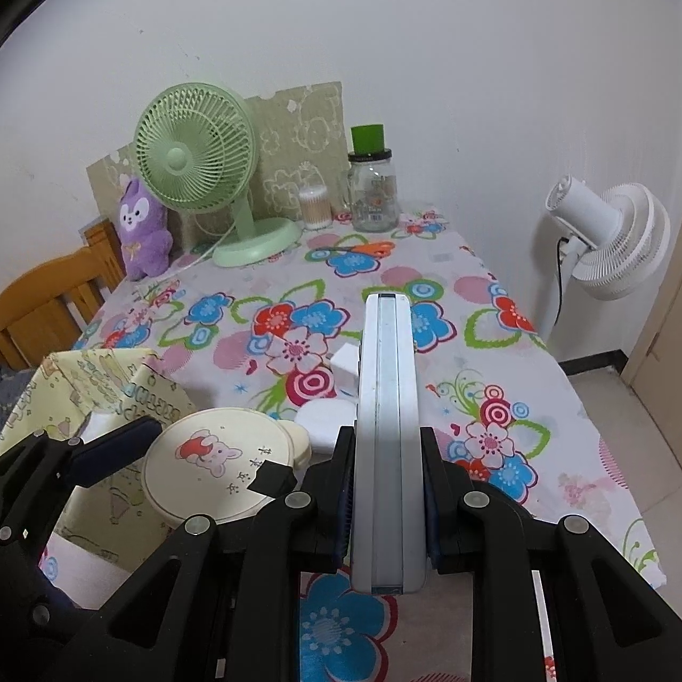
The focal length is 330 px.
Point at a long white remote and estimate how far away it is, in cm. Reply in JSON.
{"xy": [388, 372], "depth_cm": 11.6}
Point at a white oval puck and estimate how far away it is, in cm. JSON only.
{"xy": [330, 421], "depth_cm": 24.3}
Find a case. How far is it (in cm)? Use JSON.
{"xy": [212, 464], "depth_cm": 12.1}
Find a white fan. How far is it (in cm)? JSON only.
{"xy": [607, 239], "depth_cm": 53.4}
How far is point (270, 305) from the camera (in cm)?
39.6
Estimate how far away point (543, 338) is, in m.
0.982
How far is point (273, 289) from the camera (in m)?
0.426
